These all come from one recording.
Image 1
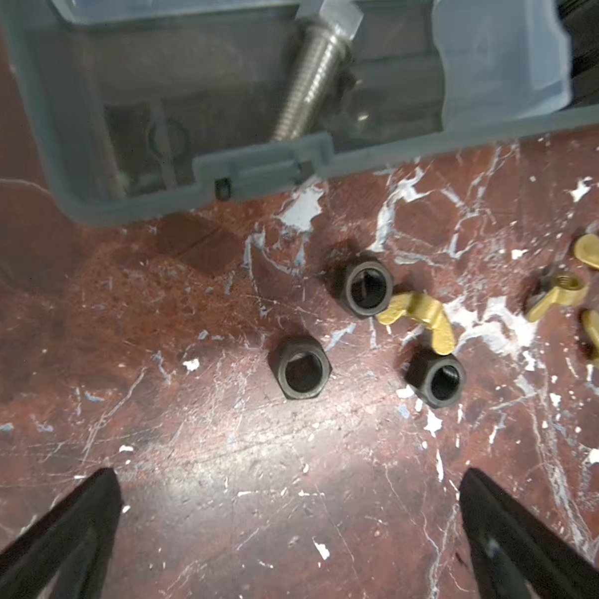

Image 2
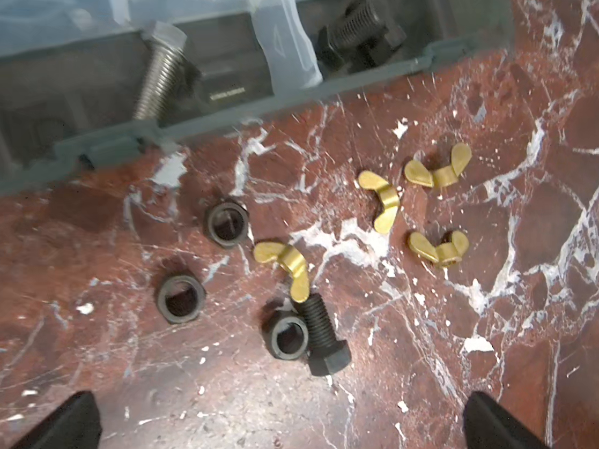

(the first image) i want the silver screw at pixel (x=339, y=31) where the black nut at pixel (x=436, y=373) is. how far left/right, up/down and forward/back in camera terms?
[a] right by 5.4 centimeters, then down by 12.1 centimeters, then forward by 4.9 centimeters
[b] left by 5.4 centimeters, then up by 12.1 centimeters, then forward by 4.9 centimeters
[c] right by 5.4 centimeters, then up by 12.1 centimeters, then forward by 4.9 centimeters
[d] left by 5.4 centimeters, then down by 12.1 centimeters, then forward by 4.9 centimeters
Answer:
a
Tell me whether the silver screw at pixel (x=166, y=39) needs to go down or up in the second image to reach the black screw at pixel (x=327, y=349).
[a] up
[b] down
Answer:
b
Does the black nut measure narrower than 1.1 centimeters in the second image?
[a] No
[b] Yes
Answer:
a
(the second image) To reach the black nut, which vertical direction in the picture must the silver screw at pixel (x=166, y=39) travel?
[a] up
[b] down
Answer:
b
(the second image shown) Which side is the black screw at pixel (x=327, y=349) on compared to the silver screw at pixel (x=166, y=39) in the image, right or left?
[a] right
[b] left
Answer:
a
